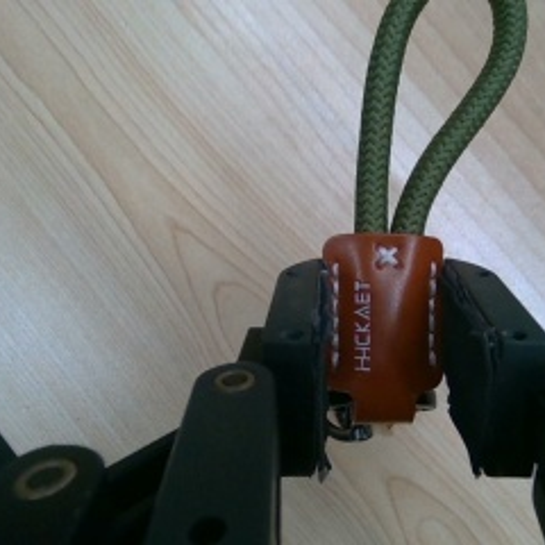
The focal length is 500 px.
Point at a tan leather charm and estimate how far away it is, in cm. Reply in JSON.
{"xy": [384, 266], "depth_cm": 9.7}
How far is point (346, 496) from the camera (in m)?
0.187
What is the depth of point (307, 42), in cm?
19.9
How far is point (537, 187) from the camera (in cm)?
19.7
